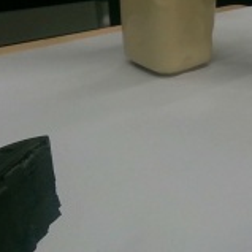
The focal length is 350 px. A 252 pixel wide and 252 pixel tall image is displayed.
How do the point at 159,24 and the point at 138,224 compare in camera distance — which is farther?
the point at 159,24

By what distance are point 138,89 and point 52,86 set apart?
0.086 m

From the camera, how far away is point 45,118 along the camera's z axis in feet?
1.003

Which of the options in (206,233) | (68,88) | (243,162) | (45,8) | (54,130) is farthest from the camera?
(45,8)

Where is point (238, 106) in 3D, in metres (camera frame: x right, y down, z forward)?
(0.102, -0.018, 0.302)

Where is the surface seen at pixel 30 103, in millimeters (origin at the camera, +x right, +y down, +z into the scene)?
(-83, -20, 332)

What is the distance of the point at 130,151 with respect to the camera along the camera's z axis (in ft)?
0.834

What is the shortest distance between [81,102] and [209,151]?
0.136 m

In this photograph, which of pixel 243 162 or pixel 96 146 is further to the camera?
pixel 96 146

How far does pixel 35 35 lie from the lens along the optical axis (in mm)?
1938

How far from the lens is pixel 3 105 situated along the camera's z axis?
33.2 centimetres

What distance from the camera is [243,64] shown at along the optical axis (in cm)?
39.7

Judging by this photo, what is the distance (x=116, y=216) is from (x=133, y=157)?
57 millimetres

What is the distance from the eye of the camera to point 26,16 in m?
1.873

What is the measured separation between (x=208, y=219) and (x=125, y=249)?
0.159 ft

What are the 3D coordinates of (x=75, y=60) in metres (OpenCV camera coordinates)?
(-0.057, -0.076, 0.428)

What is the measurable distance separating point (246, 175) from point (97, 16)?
2002 mm

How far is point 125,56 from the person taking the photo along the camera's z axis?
401 mm

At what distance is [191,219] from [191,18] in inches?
9.03

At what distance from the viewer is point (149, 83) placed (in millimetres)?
359

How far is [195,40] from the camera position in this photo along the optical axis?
0.364 meters

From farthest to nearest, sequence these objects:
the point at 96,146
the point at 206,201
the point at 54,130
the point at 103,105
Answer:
1. the point at 103,105
2. the point at 54,130
3. the point at 96,146
4. the point at 206,201

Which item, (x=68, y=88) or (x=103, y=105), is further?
(x=68, y=88)
